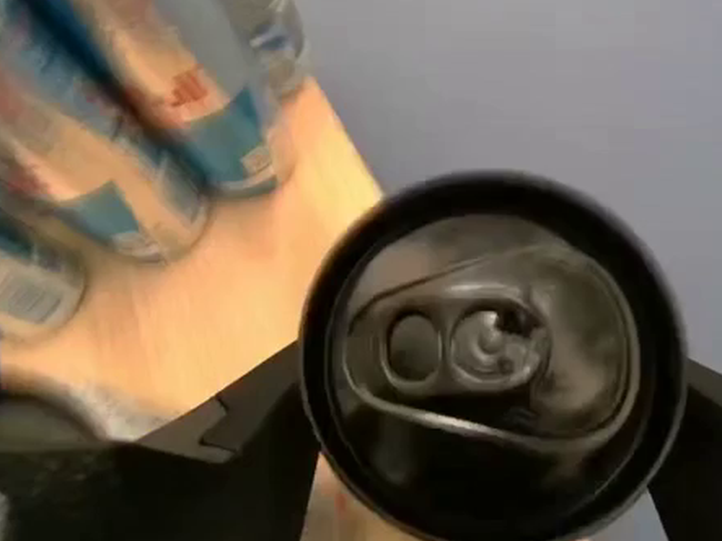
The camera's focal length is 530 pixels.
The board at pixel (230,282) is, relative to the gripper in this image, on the left.
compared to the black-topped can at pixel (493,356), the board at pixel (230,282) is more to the left in this shot.
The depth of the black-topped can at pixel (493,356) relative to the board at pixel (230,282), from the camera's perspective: closer.
